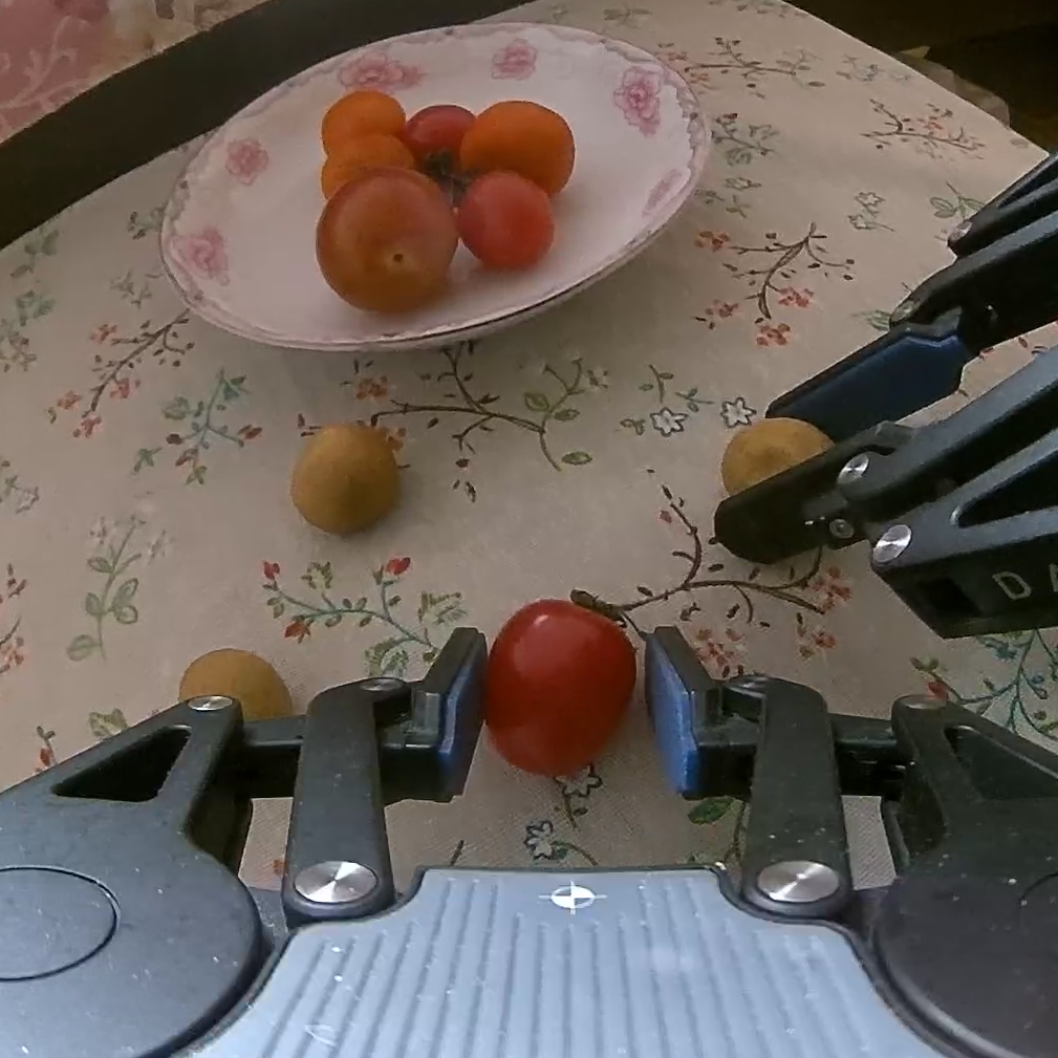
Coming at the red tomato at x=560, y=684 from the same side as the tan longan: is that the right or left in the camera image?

right

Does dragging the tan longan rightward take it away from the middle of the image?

yes

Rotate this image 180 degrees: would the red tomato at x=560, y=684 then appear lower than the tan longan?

no

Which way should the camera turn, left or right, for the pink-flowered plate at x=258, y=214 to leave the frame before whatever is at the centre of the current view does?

right

